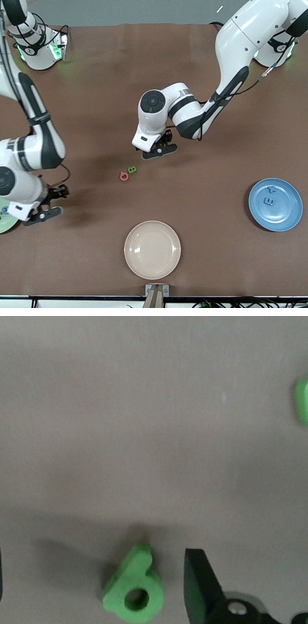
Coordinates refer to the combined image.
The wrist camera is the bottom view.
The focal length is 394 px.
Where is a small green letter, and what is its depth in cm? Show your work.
Position in the image: (134, 586)
Opposite edges: (116, 569), (162, 602)
Apparent size = sqrt((162 - 116)^2 + (602 - 569)^2) = 57 px
Real size: about 2.4 cm
Distance = focal length * real size / apparent size = 394 * 2.4 / 57 = 16.6 cm
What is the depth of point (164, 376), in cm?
16.0
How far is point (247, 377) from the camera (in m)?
0.160
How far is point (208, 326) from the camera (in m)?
0.157
